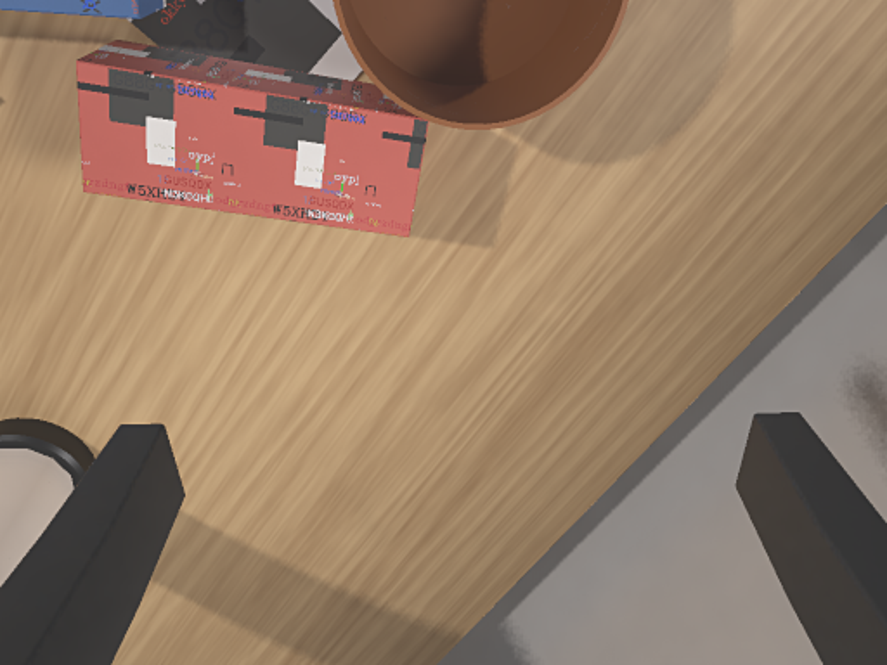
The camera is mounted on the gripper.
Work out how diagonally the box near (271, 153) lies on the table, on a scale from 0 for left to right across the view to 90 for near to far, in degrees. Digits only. 11
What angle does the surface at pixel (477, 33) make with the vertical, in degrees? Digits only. 90
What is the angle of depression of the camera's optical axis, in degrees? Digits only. 60
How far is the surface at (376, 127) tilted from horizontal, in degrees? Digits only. 0
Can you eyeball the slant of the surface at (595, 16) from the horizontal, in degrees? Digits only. 90
